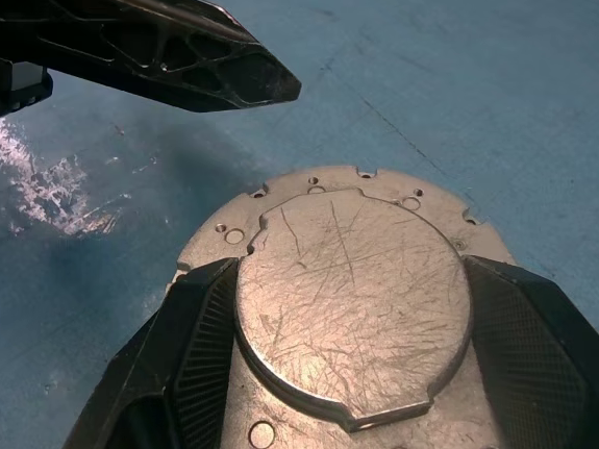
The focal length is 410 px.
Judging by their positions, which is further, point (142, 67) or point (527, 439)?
point (142, 67)

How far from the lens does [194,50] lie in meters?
0.100

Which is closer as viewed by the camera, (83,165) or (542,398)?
(542,398)

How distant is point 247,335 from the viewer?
8.9 cm

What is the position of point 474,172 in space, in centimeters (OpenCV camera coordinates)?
(8.3, -2.5, 19.3)

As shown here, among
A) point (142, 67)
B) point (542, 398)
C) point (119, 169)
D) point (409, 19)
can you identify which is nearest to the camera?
point (542, 398)

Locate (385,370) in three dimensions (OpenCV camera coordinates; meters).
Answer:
(0.018, 0.030, 0.084)

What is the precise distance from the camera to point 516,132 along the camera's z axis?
0.212 metres

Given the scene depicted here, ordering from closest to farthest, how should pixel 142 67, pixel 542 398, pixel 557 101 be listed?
1. pixel 542 398
2. pixel 142 67
3. pixel 557 101

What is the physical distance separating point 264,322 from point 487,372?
0.160 ft

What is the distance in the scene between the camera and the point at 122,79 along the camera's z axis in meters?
0.101

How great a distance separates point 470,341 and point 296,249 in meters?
0.046

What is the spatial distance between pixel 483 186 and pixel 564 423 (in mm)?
141

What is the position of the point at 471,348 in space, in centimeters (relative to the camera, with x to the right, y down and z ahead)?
(3.9, 2.8, 9.1)

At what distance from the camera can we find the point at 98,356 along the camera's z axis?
0.136 meters

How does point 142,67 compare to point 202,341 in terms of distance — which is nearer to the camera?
point 202,341

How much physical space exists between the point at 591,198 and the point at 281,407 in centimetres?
17.5

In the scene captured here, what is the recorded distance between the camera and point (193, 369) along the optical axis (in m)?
0.069

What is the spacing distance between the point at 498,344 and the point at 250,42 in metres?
0.091

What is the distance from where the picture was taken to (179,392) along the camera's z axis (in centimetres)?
6.3

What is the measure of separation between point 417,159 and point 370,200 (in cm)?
9.6

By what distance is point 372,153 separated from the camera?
0.197 meters

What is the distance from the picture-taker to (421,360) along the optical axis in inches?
3.34
